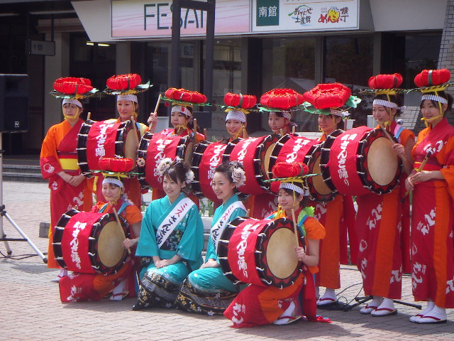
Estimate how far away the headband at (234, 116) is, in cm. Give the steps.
Edge pixels: (225, 116), (246, 118)
Actual size ≈ 17.0 cm
Size in the image = sqrt((246 - 225)^2 + (118 - 116)^2) = 21 px
Focal length ≈ 1420 px
Depth = focal length * actual size / size in the image = 1420 * 17.0 / 21 = 1149.5 cm
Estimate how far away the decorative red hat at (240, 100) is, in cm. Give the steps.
Edge pixels: (223, 99), (256, 103)
Actual size ≈ 27.3 cm
Size in the image = sqrt((256 - 223)^2 + (103 - 99)^2) = 33 px
Depth = focal length * actual size / size in the image = 1420 * 27.3 / 33 = 1174.7 cm
